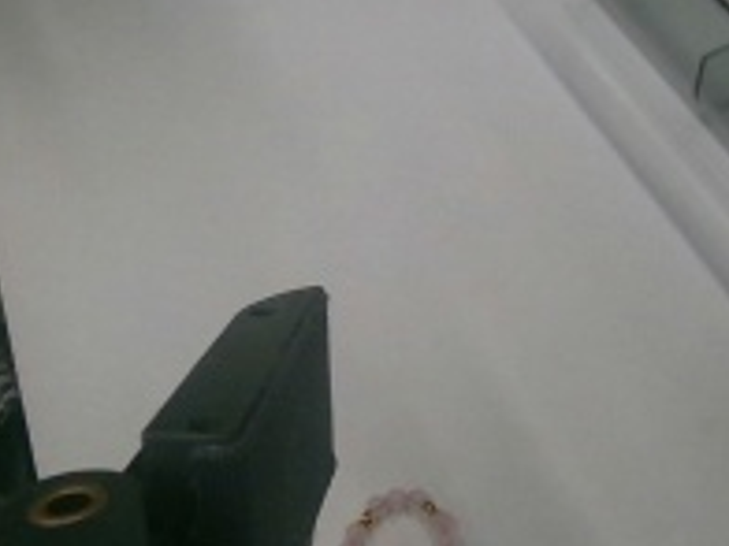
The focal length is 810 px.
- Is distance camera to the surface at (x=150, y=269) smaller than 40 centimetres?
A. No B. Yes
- B
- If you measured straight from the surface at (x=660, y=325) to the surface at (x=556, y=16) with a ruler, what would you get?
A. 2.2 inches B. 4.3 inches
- B
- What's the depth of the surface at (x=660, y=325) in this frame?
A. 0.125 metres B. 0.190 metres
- B
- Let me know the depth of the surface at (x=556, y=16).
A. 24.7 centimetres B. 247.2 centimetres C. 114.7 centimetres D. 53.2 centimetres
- A
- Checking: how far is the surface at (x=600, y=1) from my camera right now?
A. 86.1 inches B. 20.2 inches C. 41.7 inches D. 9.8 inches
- D
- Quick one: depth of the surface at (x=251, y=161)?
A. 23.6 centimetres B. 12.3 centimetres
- A
